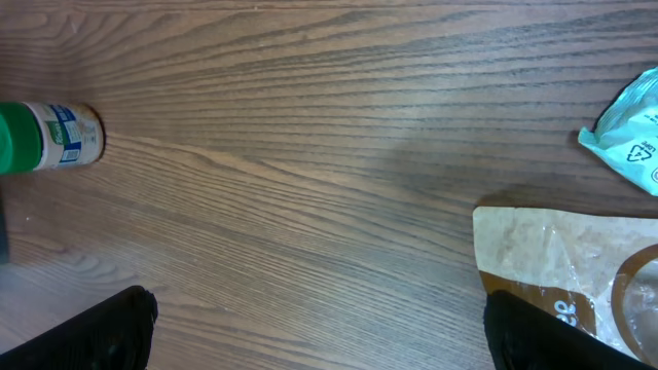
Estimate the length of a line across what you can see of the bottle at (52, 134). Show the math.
True size ≈ 6.3 cm
Endpoints: (52, 104), (52, 168)
Apparent size = 168 − 104 = 64 px
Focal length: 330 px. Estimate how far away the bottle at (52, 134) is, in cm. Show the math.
Depth = focal length × true size ÷ apparent size = 330 × 6.3 ÷ 64 = 32.5 cm
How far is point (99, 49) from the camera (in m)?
0.347
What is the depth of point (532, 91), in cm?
20.5
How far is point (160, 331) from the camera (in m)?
0.391
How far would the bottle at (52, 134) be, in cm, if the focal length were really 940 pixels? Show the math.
Depth = focal length × true size ÷ apparent size = 940 × 6.3 ÷ 64 = 92.5 cm
